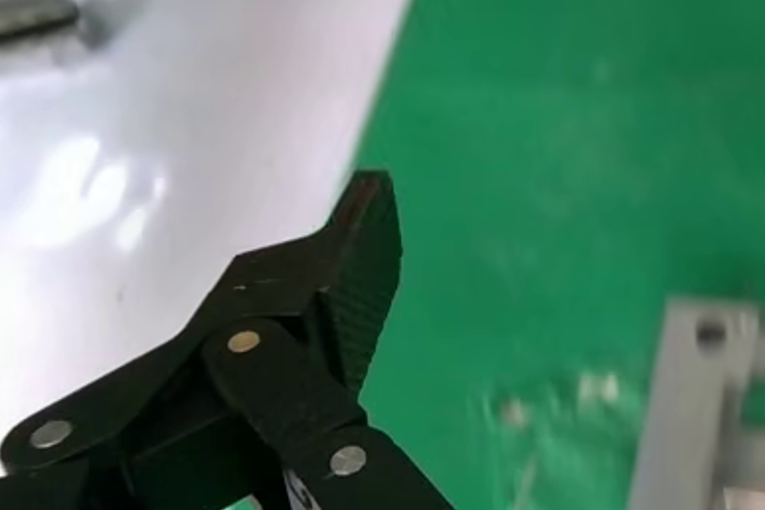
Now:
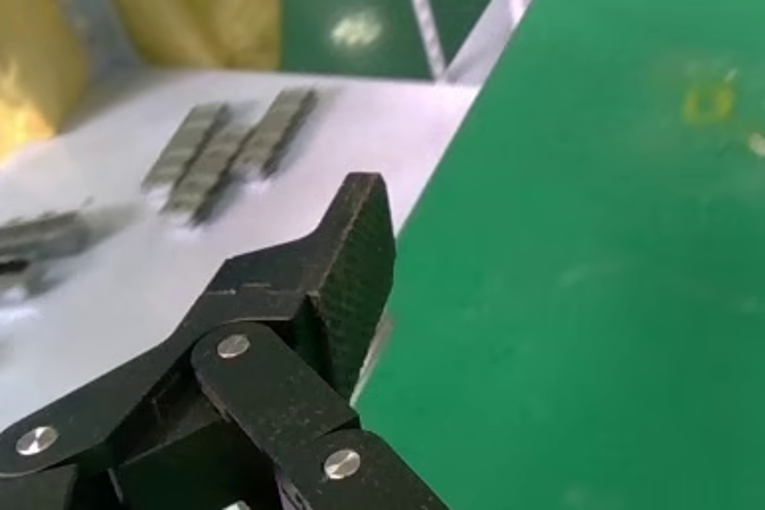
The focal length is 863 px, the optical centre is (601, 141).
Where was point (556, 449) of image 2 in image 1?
out of view
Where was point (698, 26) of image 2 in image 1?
out of view
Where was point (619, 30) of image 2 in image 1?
out of view
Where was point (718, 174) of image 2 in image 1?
out of view
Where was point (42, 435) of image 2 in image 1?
on the gripper
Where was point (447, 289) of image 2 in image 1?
out of view
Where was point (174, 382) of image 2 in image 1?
on the gripper
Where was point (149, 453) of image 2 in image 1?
on the gripper
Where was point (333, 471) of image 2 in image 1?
on the gripper
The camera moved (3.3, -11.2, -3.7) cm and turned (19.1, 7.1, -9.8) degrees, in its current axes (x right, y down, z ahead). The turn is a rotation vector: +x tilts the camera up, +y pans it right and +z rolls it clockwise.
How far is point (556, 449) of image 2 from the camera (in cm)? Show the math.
Match in image 1: out of view, so can't triangulate
Estimated depth ≈ 38.9 cm
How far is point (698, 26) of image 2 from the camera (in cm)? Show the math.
Match in image 1: out of view, so can't triangulate
Estimated depth ≈ 64.4 cm
